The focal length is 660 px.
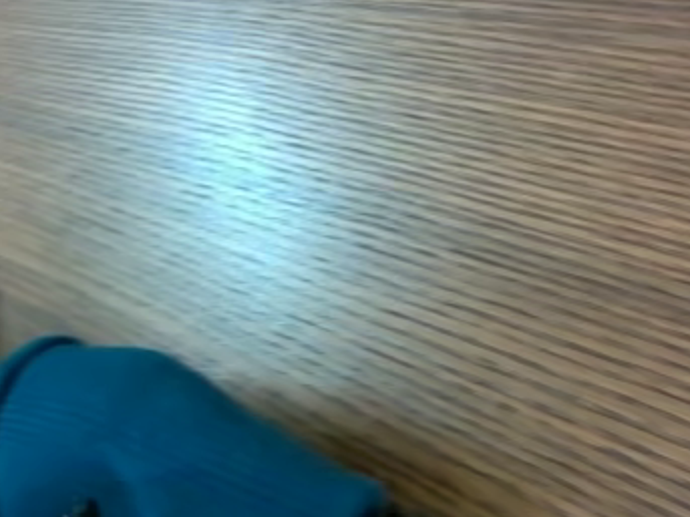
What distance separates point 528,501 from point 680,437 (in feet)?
0.094

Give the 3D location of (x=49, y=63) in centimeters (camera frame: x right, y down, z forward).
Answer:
(-9.5, -6.3, 20.2)

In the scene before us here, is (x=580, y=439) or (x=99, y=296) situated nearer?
(x=580, y=439)

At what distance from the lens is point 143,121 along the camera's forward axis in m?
0.182

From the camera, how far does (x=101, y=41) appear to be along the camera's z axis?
0.194 meters

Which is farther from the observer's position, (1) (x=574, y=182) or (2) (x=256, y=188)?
(2) (x=256, y=188)

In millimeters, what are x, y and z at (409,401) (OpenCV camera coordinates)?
(13, 30, 139)

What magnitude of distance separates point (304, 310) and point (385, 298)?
0.064ft

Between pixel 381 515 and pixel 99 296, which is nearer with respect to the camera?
pixel 381 515

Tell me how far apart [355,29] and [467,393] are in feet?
0.290

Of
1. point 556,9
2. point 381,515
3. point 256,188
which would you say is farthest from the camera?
point 256,188

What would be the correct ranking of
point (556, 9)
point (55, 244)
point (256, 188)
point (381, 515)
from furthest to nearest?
point (55, 244) > point (256, 188) > point (556, 9) > point (381, 515)

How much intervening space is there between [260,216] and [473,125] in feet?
0.176

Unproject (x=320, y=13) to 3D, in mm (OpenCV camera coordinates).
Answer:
(-7, -60, 164)

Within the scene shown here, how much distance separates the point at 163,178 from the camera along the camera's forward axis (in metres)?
0.175

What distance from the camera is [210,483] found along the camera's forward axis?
12.8cm

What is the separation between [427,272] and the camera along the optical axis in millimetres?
142

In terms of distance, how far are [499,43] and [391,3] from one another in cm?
2.9

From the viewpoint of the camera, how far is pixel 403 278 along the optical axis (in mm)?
144

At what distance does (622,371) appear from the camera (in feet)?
0.410

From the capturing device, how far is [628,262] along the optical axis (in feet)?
0.420

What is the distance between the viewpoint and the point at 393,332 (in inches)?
5.62
